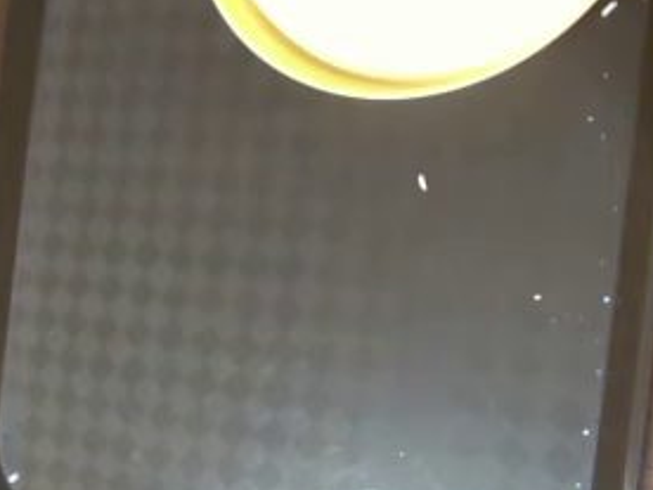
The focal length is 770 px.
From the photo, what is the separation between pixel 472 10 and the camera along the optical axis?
0.987ft

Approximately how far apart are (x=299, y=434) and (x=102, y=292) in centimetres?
11.5

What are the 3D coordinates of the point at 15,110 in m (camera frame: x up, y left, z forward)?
(0.065, 0.151, 0.377)

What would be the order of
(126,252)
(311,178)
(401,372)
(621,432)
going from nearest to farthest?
1. (621,432)
2. (401,372)
3. (311,178)
4. (126,252)

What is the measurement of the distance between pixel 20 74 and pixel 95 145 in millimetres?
58

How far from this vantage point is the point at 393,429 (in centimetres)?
29.9

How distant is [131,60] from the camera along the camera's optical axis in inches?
14.11

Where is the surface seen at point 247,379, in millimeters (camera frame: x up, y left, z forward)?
(-57, 34, 323)

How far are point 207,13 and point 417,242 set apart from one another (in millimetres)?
141

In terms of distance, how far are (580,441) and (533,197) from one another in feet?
0.30

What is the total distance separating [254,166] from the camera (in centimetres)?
33.1

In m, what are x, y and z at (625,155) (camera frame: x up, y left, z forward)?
(0.032, -0.108, 0.280)

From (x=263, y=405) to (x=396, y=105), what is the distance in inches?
5.30

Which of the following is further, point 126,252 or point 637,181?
point 126,252

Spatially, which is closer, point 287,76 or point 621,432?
point 621,432

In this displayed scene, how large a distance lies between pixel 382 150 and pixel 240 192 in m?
0.07

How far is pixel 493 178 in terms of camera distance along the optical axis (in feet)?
0.97

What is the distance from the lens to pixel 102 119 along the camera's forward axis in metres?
0.36

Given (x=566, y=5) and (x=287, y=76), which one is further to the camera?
(x=287, y=76)

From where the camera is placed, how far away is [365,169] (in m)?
0.31

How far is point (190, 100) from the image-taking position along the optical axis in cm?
34.5

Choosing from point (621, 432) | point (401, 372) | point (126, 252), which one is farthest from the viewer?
point (126, 252)

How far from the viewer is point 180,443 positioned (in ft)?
1.09
